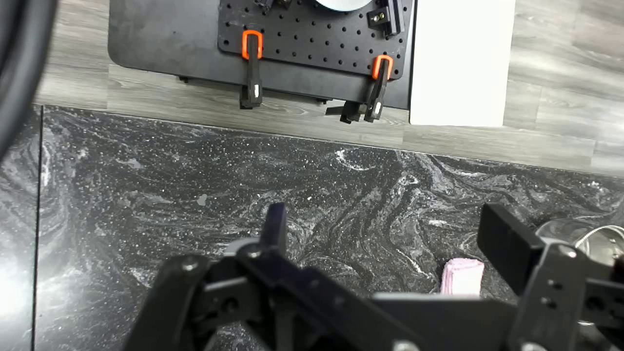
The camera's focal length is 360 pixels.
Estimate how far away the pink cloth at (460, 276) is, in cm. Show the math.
True size ≈ 7.1 cm
Edges: (442, 274), (481, 279)
Size in pixels = √((481 − 442)² + (279 − 274)²) = 39 px
Distance from the camera = focal length × true size ÷ size in pixels = 360 × 7.1 ÷ 39 = 65.5 cm
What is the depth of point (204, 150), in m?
0.48
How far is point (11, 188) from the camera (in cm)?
42.5
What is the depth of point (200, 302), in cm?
9.6
